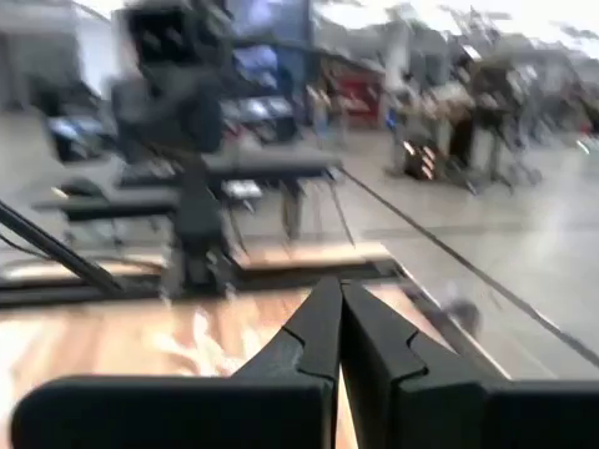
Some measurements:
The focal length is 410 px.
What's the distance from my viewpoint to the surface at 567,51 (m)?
It's roughly 5.016 meters from the lens.
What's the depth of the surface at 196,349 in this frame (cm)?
Approximately 54.9 centimeters.
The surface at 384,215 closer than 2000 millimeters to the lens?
no
